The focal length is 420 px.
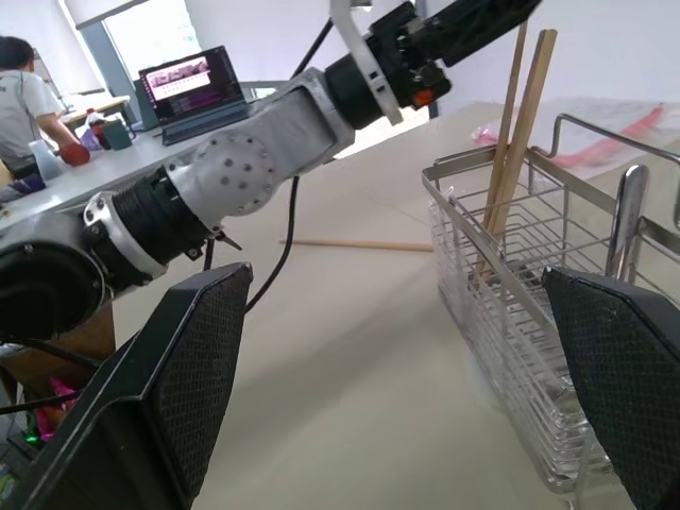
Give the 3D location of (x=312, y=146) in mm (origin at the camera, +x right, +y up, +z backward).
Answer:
(-14, 71, -272)

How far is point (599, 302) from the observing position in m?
0.080

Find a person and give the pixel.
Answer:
(20, 73)

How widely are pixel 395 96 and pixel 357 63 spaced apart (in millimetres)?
30

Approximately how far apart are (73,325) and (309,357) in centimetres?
19.8

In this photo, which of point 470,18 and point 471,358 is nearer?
point 470,18

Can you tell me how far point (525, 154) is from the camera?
13.02 inches

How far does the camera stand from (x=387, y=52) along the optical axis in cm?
24.8

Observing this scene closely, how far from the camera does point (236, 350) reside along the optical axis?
0.090 metres

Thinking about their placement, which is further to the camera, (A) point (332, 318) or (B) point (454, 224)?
(A) point (332, 318)

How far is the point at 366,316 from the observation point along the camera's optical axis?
0.418 meters

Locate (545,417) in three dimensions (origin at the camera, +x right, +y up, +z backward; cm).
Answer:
(11.7, -9.0, -23.3)

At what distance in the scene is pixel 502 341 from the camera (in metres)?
0.268

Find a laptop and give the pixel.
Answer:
[196, 89]

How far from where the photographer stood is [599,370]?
3.13 inches

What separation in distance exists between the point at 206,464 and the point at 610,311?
0.077 meters

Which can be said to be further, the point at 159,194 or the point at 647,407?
the point at 159,194

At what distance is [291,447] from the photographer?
12.46 inches

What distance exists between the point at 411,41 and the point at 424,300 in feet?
0.811
